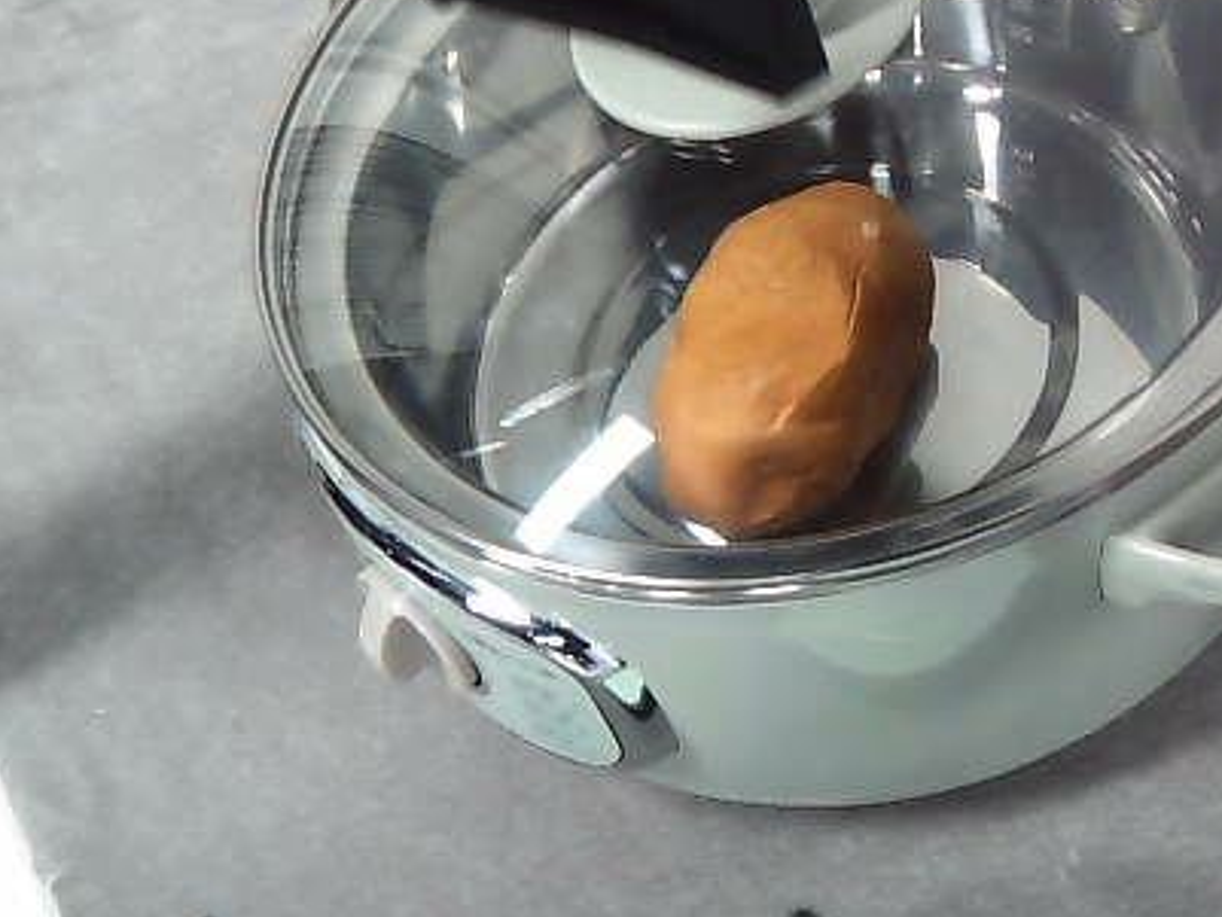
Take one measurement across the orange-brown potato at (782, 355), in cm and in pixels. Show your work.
Physical span ≈ 6.2 cm
Edge pixels: (679, 311), (906, 409)
Span in the image = √((906 − 679)² + (409 − 311)²) = 247 px
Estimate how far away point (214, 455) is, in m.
0.49
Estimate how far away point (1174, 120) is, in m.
0.32
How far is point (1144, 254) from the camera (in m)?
0.34
